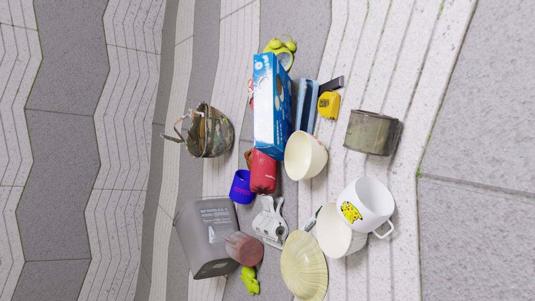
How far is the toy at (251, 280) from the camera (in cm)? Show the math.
Edges: (244, 266), (253, 295)
Real span ≈ 9.5 cm
Span in pixels = sqrt((253 - 244)^2 + (295 - 266)^2) = 30 px
Focal length ≈ 380 px
Distance = focal length * real span / span in pixels = 380 * 9.5 / 30 = 120.3 cm
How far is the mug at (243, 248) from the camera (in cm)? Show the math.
Edges: (222, 236), (263, 257)
Real span ≈ 14.0 cm
Span in pixels = sqrt((263 - 222)^2 + (257 - 236)^2) = 46 px
Distance = focal length * real span / span in pixels = 380 * 14.0 / 46 = 115.7 cm
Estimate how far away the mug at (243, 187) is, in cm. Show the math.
Edges: (242, 169), (242, 204)
Real span ≈ 11.4 cm
Span in pixels = 204 - 169 = 35 px
Distance = focal length * real span / span in pixels = 380 * 11.4 / 35 = 123.8 cm
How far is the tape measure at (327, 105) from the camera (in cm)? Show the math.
Edges: (329, 91), (329, 119)
Real span ≈ 6.6 cm
Span in pixels = 119 - 91 = 28 px
Distance = focal length * real span / span in pixels = 380 * 6.6 / 28 = 89.6 cm
